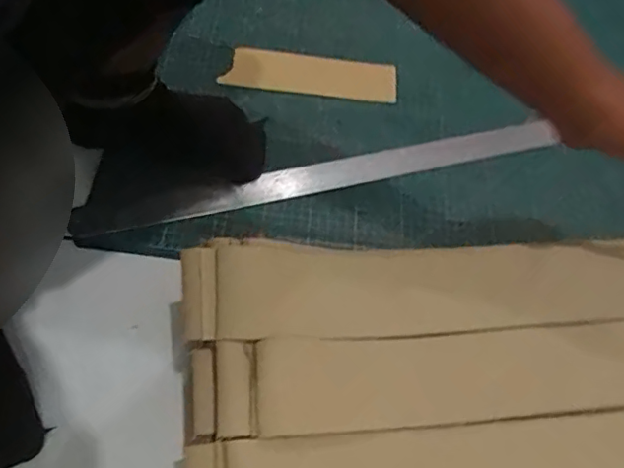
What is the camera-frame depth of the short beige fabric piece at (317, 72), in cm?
70.9
